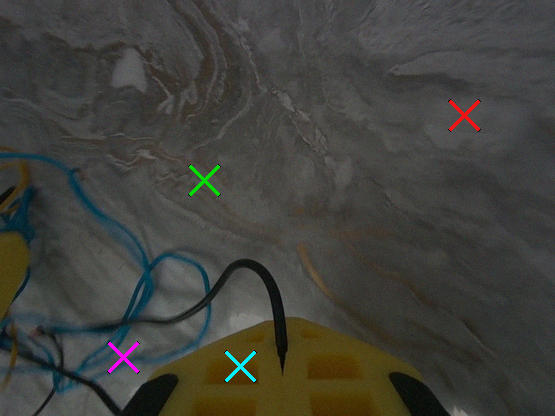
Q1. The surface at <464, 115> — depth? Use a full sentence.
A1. Measured from the camera, the surface at <464, 115> is 9.1 cm away.

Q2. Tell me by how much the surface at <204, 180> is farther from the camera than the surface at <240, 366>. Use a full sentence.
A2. The range offset of the surface at <204, 180> beyond the surface at <240, 366> is 5.7 cm.

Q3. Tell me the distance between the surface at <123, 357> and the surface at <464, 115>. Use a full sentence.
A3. The direct distance between the surface at <123, 357> and the surface at <464, 115> works out to 16.4 cm.

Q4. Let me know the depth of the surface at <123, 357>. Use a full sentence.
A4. From the look of it, the surface at <123, 357> is 15.2 cm from the camera.

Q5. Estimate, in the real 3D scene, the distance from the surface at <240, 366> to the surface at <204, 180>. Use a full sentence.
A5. A straight line from the surface at <240, 366> to the surface at <204, 180> would be 7.5 cm long.

